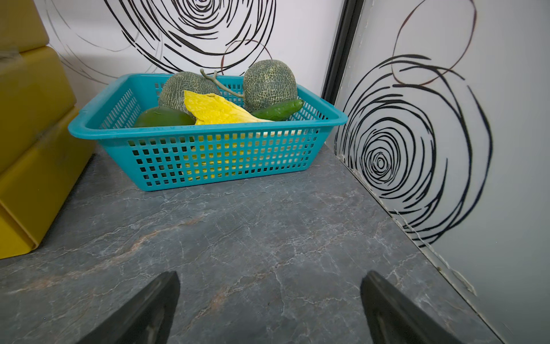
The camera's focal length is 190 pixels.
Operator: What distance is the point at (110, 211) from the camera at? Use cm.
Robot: 24.9 centimetres
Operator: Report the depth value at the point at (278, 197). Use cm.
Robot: 29.9 centimetres
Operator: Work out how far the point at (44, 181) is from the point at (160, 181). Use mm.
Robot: 114 millimetres
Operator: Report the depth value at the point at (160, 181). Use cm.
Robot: 26.8 centimetres
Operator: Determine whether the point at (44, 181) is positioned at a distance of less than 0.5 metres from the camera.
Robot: yep
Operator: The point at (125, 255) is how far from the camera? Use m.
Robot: 0.207 metres
